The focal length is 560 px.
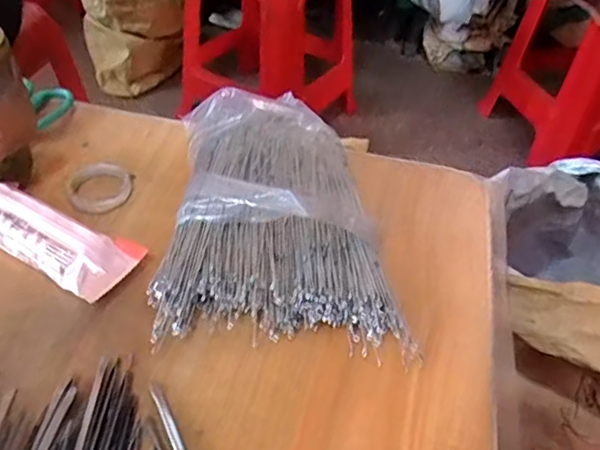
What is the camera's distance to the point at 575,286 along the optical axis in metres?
0.449

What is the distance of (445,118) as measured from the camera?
173.0cm

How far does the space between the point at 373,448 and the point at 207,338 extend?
0.378ft

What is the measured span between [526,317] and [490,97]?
1353mm

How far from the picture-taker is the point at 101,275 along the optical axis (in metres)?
0.355

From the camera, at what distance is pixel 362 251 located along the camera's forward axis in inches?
14.68

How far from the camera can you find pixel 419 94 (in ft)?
5.883

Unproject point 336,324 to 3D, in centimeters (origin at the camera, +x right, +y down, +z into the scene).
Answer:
(2.2, 6.1, 34.2)

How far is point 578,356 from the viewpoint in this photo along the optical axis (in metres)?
0.441

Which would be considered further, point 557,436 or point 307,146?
point 557,436

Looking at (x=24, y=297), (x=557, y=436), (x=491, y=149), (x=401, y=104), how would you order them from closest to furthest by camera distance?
(x=24, y=297) < (x=557, y=436) < (x=491, y=149) < (x=401, y=104)

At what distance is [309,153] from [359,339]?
0.166 m

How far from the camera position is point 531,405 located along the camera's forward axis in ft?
1.838

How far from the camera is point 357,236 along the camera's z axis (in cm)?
38.0

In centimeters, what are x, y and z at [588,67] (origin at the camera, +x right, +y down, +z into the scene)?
(69.5, -37.8, 135.3)

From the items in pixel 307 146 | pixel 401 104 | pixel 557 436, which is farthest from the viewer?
pixel 401 104

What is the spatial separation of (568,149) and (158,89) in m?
1.196

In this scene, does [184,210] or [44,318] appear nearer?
[44,318]

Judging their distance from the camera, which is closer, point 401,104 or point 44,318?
point 44,318

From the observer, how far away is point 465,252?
40.9 centimetres

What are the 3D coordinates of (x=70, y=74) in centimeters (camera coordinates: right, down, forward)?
(-45.7, -29.9, 112.0)

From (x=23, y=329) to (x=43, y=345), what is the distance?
0.066 feet

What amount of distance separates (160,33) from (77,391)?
1500 mm
